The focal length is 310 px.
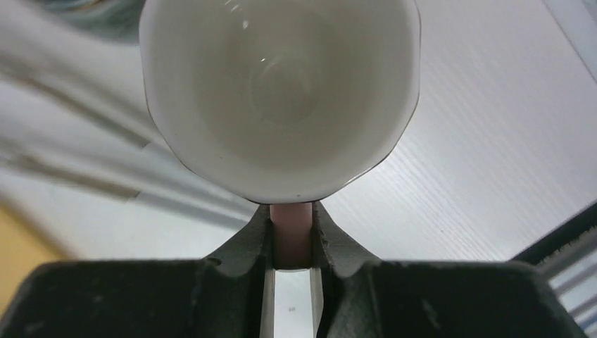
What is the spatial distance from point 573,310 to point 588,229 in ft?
0.25

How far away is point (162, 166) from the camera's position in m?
0.24

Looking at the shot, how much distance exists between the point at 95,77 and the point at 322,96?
202mm

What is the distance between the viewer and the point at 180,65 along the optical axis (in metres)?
0.09

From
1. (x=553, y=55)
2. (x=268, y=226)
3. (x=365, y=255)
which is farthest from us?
(x=553, y=55)

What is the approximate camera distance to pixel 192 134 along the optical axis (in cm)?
8.9

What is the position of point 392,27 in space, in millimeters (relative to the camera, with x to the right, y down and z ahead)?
(27, -40, 84)

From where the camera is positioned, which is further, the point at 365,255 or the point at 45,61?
the point at 45,61

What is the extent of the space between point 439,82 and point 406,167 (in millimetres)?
67

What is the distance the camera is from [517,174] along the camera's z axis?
9.51 inches

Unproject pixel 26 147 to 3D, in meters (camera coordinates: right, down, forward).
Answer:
(-0.213, -0.018, 0.237)

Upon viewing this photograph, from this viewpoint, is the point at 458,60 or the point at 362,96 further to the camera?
the point at 458,60

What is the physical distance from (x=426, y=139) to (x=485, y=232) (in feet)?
0.33

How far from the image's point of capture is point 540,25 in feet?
0.70

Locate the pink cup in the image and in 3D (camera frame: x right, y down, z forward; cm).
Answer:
(281, 92), at (-0.5, -2.7, 10.5)

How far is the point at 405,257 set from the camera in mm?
263

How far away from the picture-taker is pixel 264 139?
0.10 m

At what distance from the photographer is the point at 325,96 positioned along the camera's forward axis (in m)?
0.10
